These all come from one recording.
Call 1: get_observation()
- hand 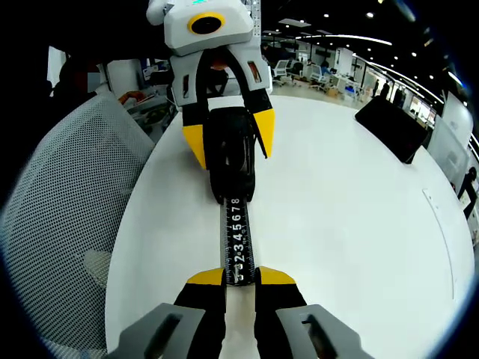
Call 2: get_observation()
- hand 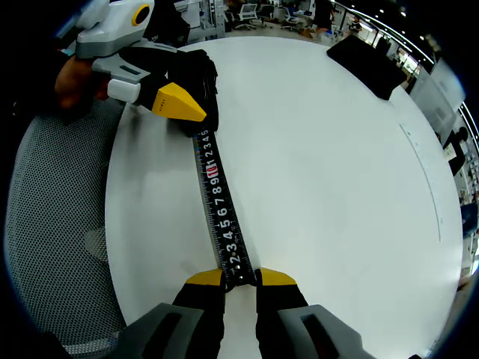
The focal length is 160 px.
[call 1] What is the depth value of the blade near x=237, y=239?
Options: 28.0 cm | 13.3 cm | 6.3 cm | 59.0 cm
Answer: 13.3 cm
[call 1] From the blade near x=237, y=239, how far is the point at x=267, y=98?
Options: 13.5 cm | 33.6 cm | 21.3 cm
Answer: 13.5 cm
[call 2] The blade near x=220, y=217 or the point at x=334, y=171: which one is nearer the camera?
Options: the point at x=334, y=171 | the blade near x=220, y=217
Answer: the blade near x=220, y=217
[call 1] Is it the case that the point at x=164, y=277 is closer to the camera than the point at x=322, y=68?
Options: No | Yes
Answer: Yes
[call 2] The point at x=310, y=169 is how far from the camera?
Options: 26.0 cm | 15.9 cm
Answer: 15.9 cm
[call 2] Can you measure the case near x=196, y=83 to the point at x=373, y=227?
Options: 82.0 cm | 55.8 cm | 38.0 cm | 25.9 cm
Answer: 25.9 cm
